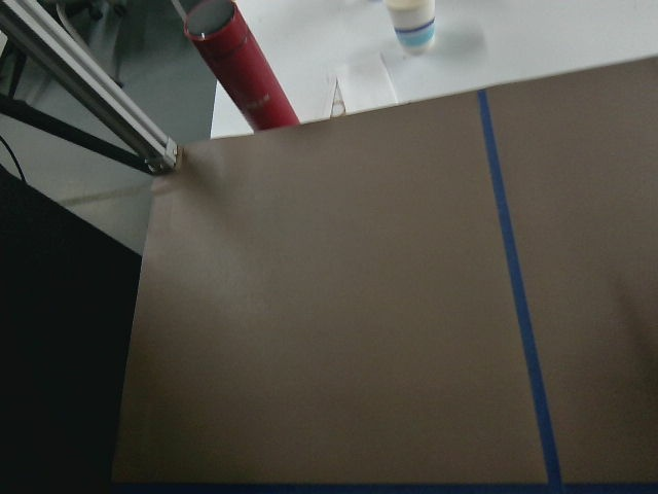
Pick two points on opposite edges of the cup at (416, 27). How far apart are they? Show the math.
Actual size ≈ 5.7 cm
Edges: (394, 27), (434, 27)
Size in the image = 434 − 394 = 40 px
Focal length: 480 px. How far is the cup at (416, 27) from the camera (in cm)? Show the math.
Depth = focal length × actual size ÷ size in the image = 480 × 5.7 ÷ 40 = 68.4 cm
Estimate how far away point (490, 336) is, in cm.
40.6
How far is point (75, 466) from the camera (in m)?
0.45
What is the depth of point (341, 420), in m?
0.41
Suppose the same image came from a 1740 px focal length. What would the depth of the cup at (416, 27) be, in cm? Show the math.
Depth = focal length × actual size ÷ size in the image = 1740 × 5.7 ÷ 40 = 247.9 cm
